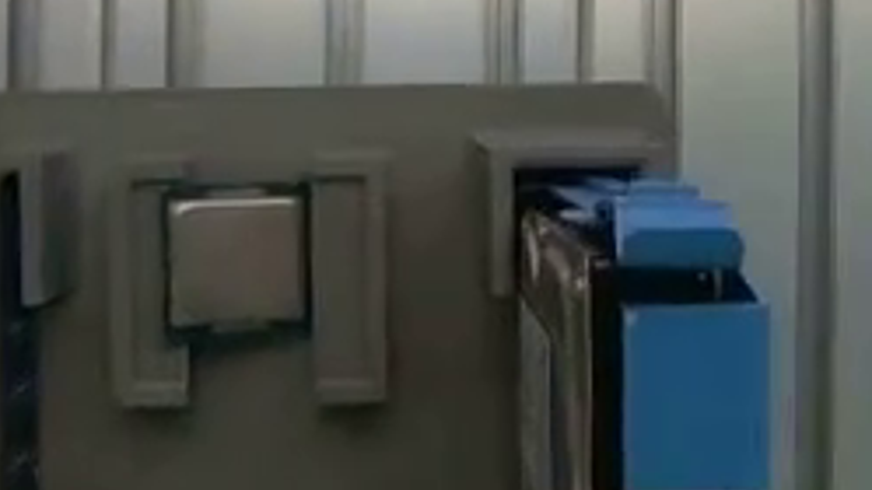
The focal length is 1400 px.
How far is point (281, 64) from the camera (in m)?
0.349
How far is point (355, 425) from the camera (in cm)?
33.8
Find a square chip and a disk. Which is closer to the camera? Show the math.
Square chip: pixel (239, 257), depth ≈ 33.1 cm
Disk: pixel (684, 393), depth ≈ 19.0 cm
Comparison: 19.0 < 33.1
Closer to the camera: disk
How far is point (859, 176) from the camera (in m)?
0.354
